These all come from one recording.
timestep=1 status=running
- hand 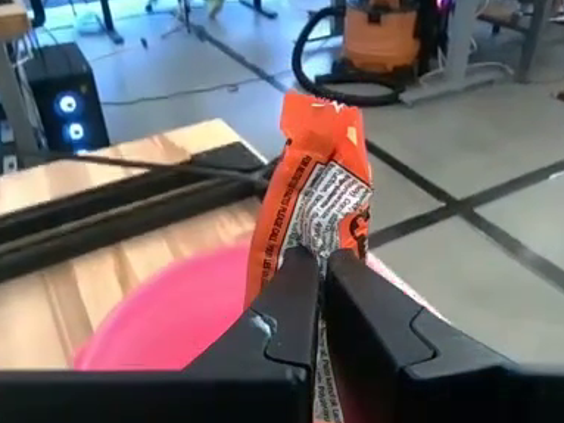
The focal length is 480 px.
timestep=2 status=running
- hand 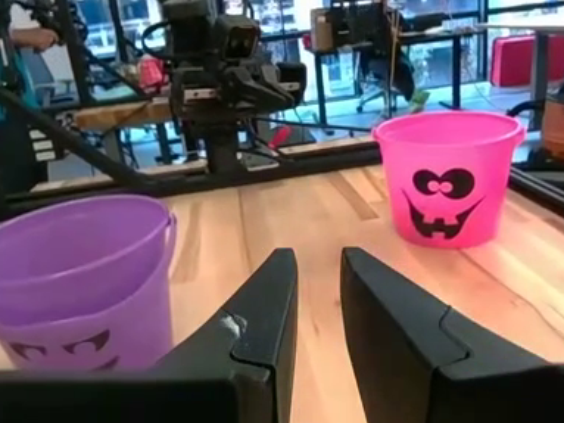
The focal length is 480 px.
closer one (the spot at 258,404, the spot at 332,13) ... The spot at 258,404.
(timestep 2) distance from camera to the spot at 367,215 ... 0.60 m.
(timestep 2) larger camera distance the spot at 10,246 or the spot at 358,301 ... The spot at 10,246.
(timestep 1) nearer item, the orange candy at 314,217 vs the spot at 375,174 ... The orange candy at 314,217.
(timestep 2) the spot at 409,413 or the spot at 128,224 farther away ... The spot at 128,224.
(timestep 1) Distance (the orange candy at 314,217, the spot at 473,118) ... 2.62 m.
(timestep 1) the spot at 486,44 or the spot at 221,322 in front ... The spot at 221,322.
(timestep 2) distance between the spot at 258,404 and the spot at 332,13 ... 4.49 m.
